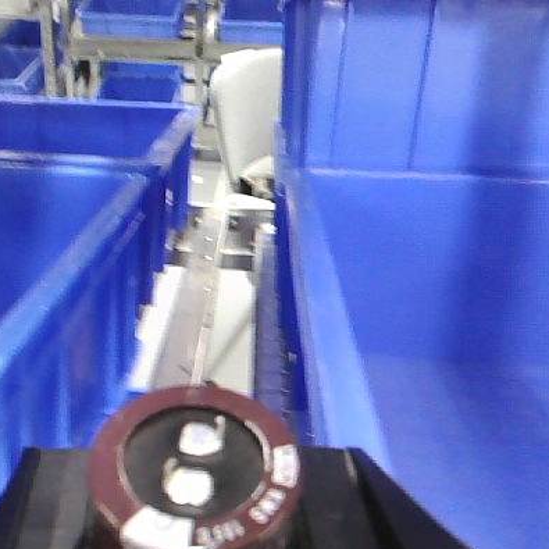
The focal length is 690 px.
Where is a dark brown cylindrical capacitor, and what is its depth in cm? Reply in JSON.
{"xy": [193, 466], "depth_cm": 9.4}
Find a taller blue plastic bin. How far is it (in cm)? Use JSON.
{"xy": [459, 163], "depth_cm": 55.7}
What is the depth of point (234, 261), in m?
1.036
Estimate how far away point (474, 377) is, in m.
0.572
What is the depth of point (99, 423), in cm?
49.4
